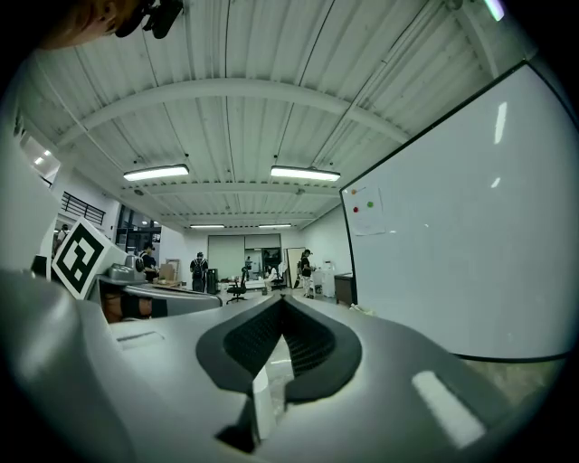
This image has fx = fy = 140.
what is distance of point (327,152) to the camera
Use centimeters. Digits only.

208.0

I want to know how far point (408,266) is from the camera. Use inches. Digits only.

18.4

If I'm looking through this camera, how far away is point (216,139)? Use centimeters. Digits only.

158.9

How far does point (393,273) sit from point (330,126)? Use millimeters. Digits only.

1914

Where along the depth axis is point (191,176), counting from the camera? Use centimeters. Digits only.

225.6

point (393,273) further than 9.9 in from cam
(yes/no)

Yes

